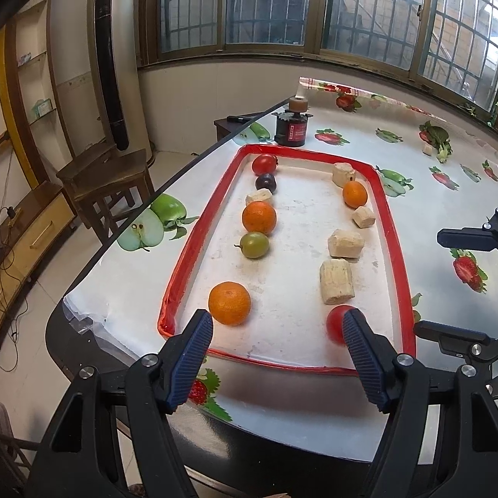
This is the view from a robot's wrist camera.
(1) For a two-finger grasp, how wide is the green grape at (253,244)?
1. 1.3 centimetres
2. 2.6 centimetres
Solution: 2. 2.6 centimetres
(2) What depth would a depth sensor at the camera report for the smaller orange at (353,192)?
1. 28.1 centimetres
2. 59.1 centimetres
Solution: 1. 28.1 centimetres
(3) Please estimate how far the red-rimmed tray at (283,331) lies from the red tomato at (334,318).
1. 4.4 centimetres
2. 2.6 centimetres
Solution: 1. 4.4 centimetres
